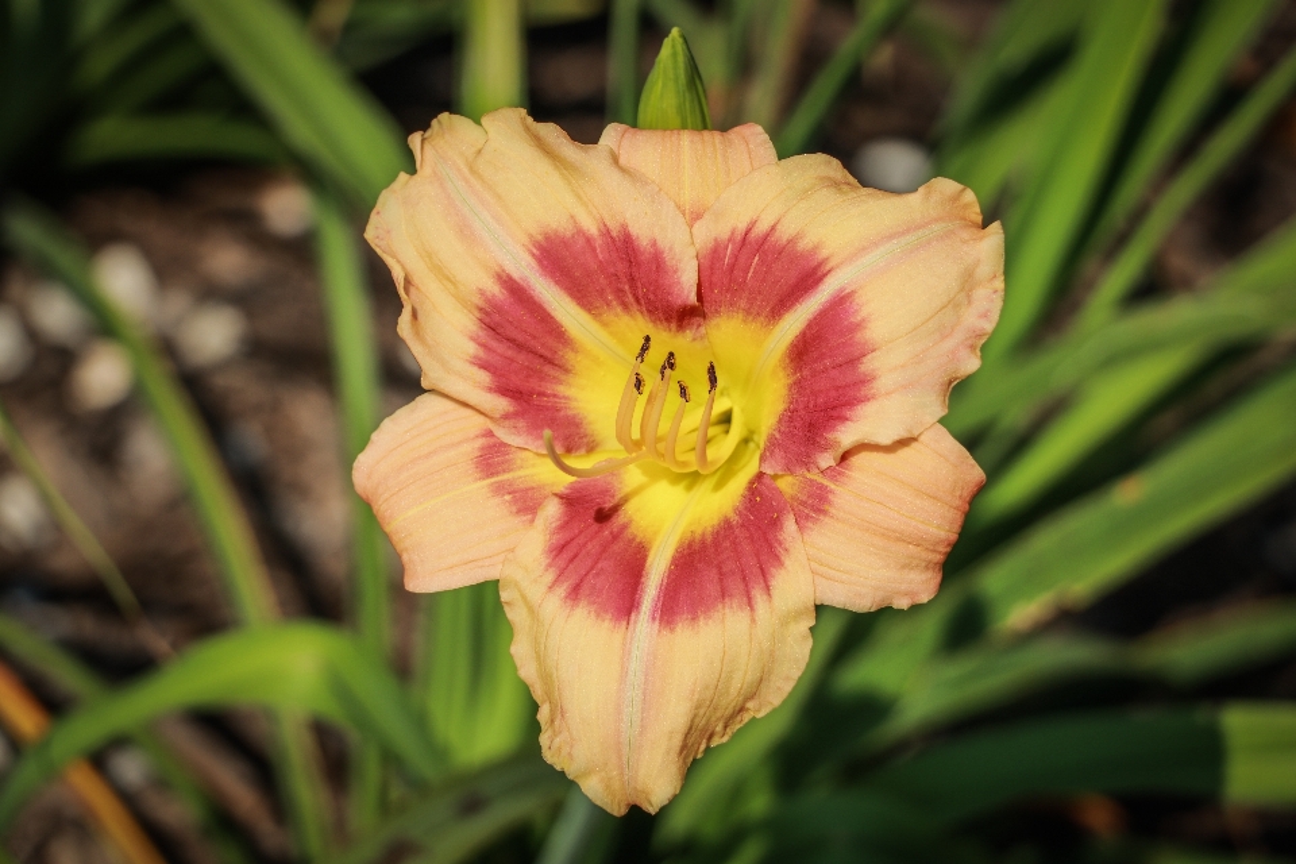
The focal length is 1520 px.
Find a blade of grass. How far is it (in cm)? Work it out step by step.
Location: (358, 434)
Edges: (331, 196), (374, 817)
Span in pixels = √((374 − 331)² + (817 − 196)²) = 622 px
Real span ≈ 16.6 cm
Distance = focal length × real span / span in pixels = 1520 × 16.6 / 622 = 40.6 cm
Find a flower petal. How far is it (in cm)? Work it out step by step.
Location: (656, 624)
Edges: (573, 778), (753, 454)
Span in pixels = √((753 − 573)² + (778 − 454)²) = 371 px
Real span ≈ 6.2 cm
Distance = focal length × real span / span in pixels = 1520 × 6.2 / 371 = 25.4 cm
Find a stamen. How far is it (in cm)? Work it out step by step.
Location: (631, 400)
Edges: (625, 451), (644, 335)
Span in pixels = √((644 − 625)² + (451 − 335)²) = 118 px
Real span ≈ 2.1 cm
Distance = focal length × real span / span in pixels = 1520 × 2.1 / 118 = 27.1 cm
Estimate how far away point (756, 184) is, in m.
0.255
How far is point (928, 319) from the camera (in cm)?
25.0
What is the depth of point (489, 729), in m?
0.390
